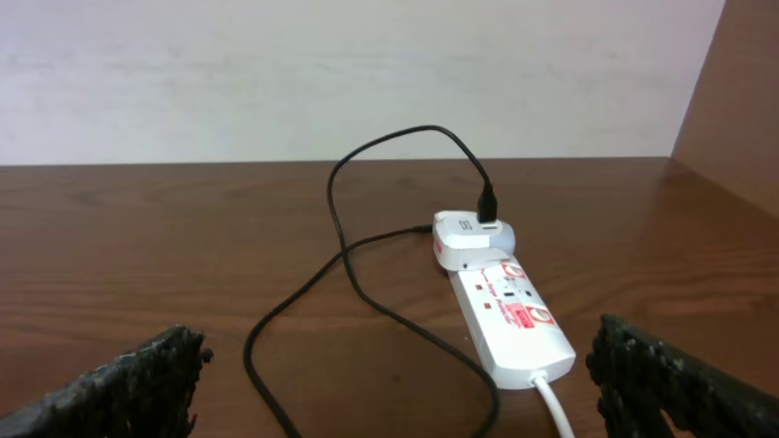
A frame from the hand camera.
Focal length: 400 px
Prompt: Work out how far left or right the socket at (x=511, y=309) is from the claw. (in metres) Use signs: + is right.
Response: +0.098

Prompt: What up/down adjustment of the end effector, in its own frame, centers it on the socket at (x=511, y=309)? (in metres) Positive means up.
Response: -0.125

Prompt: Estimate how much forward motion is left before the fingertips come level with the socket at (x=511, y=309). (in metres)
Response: 0.182

